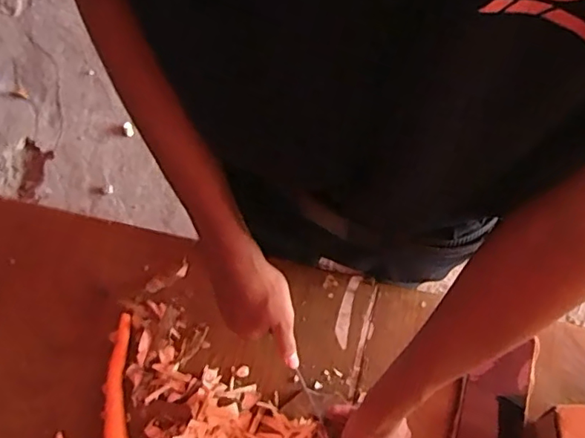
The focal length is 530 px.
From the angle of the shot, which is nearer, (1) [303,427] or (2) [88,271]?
(1) [303,427]

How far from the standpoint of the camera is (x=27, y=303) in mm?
669

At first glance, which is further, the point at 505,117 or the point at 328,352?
the point at 328,352

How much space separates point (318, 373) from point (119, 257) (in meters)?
0.282

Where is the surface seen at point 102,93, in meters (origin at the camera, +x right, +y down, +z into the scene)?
(-0.560, -0.369, 1.647)

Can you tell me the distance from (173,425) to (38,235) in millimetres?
293

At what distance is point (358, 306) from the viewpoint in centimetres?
64.2

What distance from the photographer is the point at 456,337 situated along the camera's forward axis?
367 mm

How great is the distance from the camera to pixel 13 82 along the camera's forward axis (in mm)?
1629

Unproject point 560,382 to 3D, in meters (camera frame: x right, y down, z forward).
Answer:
(0.313, 0.191, 0.592)

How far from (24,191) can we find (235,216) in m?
1.317

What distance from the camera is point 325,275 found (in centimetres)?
65.1

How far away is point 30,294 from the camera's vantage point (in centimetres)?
67.2

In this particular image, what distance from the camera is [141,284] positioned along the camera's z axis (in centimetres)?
66.1

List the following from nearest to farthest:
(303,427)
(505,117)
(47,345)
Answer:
(505,117), (303,427), (47,345)

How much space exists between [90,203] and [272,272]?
3.836 ft

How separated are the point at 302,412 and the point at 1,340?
1.221ft

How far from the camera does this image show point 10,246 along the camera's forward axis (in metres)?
0.689

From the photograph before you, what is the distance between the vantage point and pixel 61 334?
0.659 m

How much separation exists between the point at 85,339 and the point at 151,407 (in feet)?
0.387

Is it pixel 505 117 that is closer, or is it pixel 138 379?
pixel 505 117

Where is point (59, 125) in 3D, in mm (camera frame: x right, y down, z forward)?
(-659, -261, 1576)

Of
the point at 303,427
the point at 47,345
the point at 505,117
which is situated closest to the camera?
the point at 505,117
